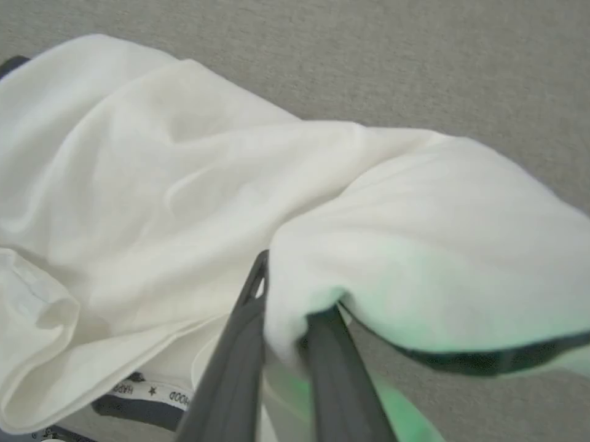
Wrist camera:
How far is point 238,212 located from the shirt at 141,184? ~0.048 meters
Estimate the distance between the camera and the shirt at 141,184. 0.141 meters, roughly.
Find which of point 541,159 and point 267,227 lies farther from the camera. Point 541,159.
